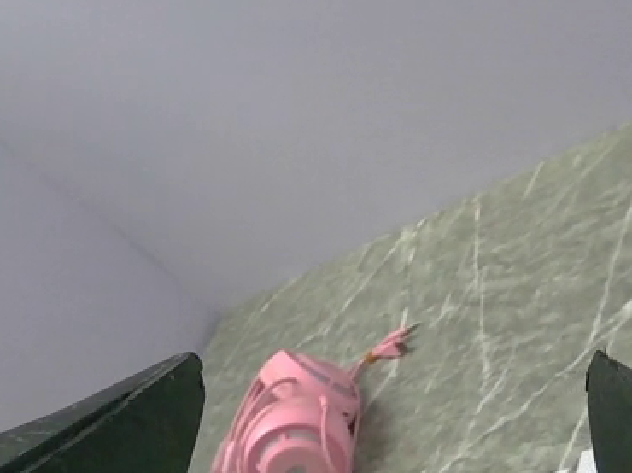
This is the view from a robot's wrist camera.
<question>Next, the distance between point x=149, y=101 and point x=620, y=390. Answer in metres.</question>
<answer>Approximately 0.866 metres.</answer>
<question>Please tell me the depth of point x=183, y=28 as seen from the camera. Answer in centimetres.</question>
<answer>Its depth is about 81.9 centimetres.</answer>
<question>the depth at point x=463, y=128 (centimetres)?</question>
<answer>I'd say 78.2 centimetres.</answer>
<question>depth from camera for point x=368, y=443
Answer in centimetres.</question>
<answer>It's roughly 64.5 centimetres from the lens.</answer>
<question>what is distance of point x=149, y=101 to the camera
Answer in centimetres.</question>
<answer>It's roughly 91.7 centimetres from the lens.</answer>
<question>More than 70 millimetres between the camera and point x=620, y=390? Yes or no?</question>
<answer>yes</answer>
